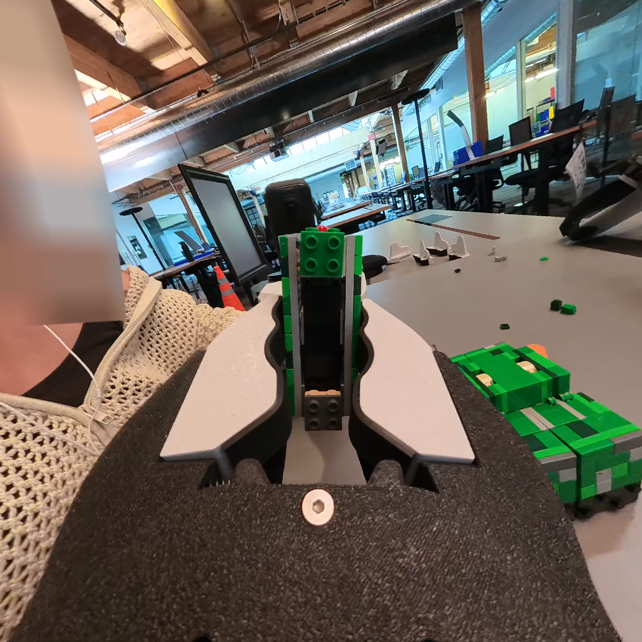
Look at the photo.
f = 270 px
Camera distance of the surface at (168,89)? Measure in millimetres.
4118 mm
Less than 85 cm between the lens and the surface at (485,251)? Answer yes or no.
yes
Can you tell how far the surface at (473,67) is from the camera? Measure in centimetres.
393 cm
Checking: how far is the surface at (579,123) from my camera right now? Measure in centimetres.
262 cm
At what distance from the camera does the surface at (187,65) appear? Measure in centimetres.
403 cm
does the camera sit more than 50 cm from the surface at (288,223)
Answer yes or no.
no
